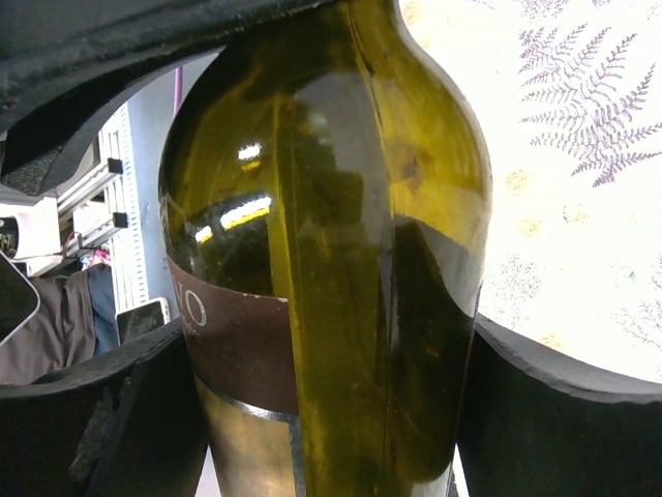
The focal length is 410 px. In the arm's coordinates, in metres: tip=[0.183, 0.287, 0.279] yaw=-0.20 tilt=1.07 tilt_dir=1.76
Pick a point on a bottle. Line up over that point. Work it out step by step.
Bottle: pixel (325, 186)
Where the gripper would land: (501, 290)
Gap right in the picture ≈ 0.049 m, after correcting for the viewing angle (in raw pixels, the point is left of the landing spot)
Gap up in the picture ≈ 0.025 m
Picture right, in the arm's axes = (cos(yaw), sin(yaw)) = (cos(-0.20), sin(-0.20)) = (0.980, -0.199)
Picture up, in the arm's axes = (-sin(yaw), cos(yaw)) = (0.199, 0.980)
Move = gap right * picture right + gap up * picture up = 0.049 * (0.980, -0.199) + 0.025 * (0.199, 0.980) = (0.053, 0.015) m
Target = tip + move = (0.183, 0.287) + (0.053, 0.015) = (0.236, 0.302) m
Distance to move = sqrt(0.053^2 + 0.015^2) = 0.055 m
Lined up before the move (within 0.02 m)? 0.055 >= 0.02, so no
